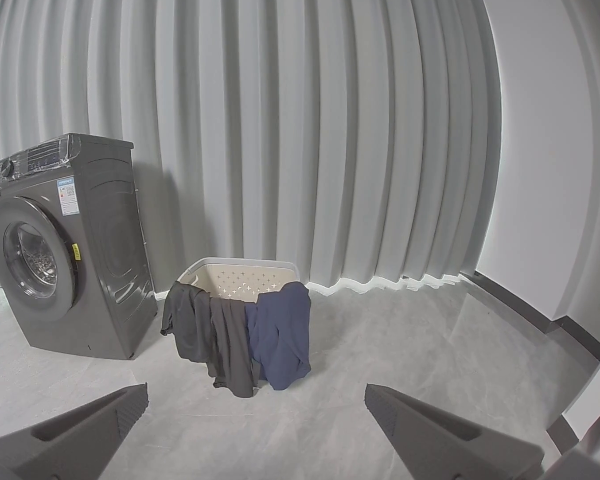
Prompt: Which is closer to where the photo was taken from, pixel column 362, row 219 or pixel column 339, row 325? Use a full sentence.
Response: Looking at pixel column 362, row 219 and pixel column 339, row 325, what sits nearer the lens is pixel column 339, row 325.

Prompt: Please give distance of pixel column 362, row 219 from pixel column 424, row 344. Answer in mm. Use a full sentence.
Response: The vector from pixel column 362, row 219 to pixel column 424, row 344 has a length of 738 mm.

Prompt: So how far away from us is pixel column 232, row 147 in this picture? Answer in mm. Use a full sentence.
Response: From the viewpoint of this photo, pixel column 232, row 147 is 1059 mm away.

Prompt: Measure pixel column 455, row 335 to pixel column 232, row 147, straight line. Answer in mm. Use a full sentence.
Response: The actual distance between pixel column 455, row 335 and pixel column 232, row 147 is close to 1433 mm.

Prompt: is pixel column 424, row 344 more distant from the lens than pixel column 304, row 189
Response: no

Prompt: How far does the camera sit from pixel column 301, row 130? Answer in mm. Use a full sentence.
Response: Looking through the camera, pixel column 301, row 130 is about 1102 mm away.

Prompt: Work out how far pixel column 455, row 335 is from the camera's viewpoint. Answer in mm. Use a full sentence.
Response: Pixel column 455, row 335 has a depth from the camera of 1019 mm.

